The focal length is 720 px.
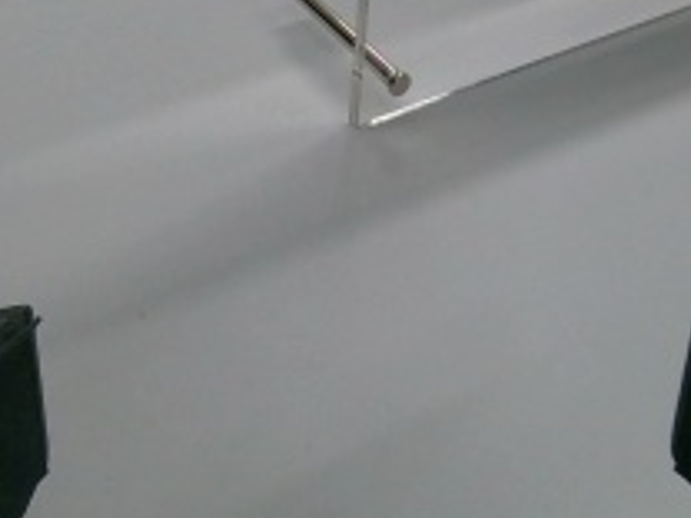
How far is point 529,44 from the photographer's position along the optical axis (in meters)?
0.284

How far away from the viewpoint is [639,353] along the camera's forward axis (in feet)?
0.633

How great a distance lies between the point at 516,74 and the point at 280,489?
0.179 m

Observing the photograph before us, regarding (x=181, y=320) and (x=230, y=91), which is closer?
(x=181, y=320)

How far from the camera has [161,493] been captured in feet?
0.516

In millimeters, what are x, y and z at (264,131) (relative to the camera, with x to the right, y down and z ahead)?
(-28, -43, 242)

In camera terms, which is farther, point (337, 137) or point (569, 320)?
point (337, 137)

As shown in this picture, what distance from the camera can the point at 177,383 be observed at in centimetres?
17.6

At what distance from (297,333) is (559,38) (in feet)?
0.562

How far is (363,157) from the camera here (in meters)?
0.236

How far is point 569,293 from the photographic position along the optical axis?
204 mm

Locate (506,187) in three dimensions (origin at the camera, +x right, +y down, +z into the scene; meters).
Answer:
(0.049, -0.022, 0.231)

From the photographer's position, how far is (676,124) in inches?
10.12

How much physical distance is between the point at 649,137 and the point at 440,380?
125 millimetres

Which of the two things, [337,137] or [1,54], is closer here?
[337,137]

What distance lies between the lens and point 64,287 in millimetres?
193

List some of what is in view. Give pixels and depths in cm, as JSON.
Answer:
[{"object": "metal pin", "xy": [347, 38], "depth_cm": 27.5}]

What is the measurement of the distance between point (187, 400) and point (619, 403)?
0.106 meters
